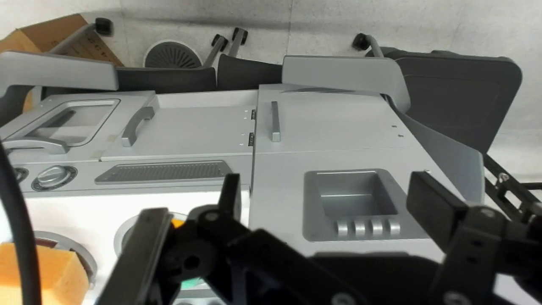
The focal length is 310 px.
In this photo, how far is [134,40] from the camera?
119.9cm

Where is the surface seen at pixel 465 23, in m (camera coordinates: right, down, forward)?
(0.744, -0.491, 1.184)

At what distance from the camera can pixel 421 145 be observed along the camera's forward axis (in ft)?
1.660

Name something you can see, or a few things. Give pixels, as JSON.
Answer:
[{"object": "orange sponge", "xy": [46, 275]}]

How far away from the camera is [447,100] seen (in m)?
1.001

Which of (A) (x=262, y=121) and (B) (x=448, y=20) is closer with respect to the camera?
(A) (x=262, y=121)

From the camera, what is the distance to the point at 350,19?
3.822 feet

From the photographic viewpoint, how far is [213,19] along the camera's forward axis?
115.9cm

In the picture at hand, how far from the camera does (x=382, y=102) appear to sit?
60.7cm

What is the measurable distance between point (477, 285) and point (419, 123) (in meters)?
0.505

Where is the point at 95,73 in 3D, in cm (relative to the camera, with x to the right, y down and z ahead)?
(-31.4, -14.2, 55.8)

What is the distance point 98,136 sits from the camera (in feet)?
1.826

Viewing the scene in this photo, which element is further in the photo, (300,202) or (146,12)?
(146,12)

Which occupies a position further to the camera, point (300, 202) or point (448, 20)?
point (448, 20)

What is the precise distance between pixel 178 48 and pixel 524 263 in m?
1.260

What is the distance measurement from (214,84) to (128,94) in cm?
20.2

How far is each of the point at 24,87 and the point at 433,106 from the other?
3.602 feet

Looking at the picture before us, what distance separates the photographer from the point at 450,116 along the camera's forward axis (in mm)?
1033
